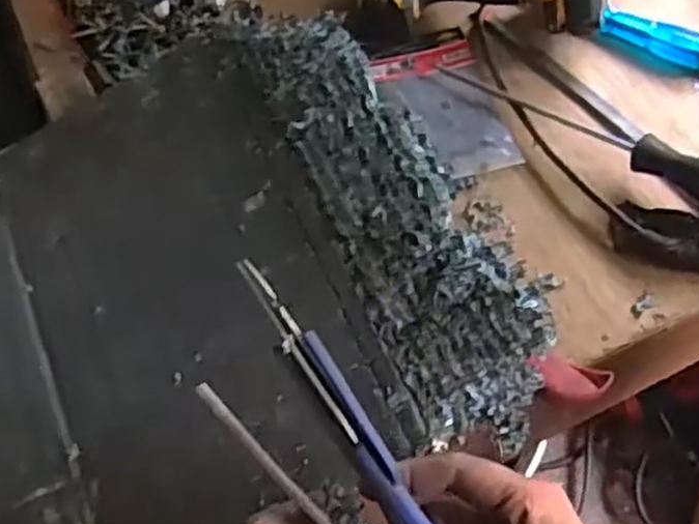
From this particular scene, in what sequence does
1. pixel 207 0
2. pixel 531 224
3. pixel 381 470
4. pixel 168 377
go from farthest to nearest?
pixel 207 0 > pixel 531 224 > pixel 168 377 > pixel 381 470

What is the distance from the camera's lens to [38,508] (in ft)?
1.653

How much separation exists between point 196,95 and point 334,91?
0.356 ft

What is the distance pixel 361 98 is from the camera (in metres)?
0.554

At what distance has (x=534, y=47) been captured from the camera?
2.244ft

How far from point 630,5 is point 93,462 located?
578mm

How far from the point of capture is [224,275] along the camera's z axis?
53.0 cm

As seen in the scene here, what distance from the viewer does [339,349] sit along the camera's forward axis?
0.486m

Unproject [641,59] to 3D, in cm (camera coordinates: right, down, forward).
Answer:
(25.1, -17.5, 67.3)

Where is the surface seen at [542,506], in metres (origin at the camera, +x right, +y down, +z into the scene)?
(0.081, 0.102, 0.330)

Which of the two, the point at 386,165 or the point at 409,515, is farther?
the point at 386,165

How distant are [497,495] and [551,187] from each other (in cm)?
32.5

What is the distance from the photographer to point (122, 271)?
1.827 ft

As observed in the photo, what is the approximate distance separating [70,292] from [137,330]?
0.064 metres

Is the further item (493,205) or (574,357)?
(493,205)

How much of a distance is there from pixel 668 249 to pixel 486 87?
0.699 ft

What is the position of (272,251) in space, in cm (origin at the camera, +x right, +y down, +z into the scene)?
(-4.9, -0.7, 51.9)

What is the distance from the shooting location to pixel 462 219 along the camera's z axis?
59.4 centimetres

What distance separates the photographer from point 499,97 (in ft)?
2.154

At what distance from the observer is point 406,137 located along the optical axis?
53.6 cm

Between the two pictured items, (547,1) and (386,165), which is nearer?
(386,165)

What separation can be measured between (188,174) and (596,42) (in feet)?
1.225

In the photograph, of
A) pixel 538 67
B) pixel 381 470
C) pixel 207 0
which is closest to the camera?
pixel 381 470
